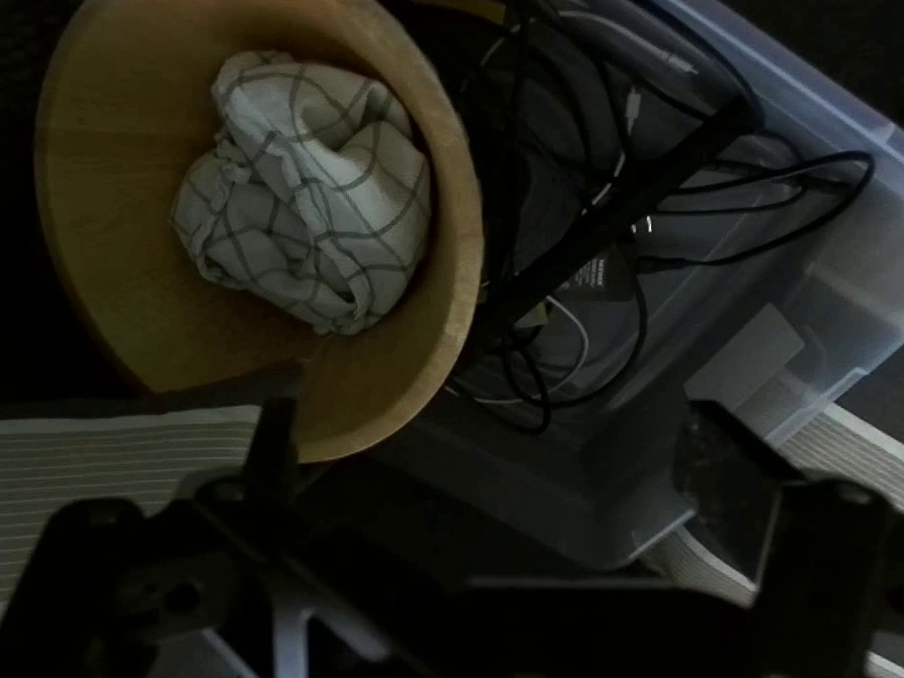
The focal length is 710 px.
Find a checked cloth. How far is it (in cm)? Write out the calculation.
Location: (317, 193)
Opposite edges: (273, 305), (350, 71)
Apparent size = √((350 - 273)² + (305 - 71)²) = 246 px
Physical size ≈ 16.6 cm
Distance from the camera = focal length × physical size / apparent size = 710 × 16.6 / 246 = 47.9 cm
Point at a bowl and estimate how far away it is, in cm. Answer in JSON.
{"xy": [115, 212], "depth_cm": 50.5}
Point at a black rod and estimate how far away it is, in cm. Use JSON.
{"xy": [615, 221], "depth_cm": 49.9}
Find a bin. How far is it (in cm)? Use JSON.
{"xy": [875, 241], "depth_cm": 51.4}
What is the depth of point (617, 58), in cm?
52.8
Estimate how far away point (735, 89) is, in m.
0.506
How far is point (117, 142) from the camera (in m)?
0.484
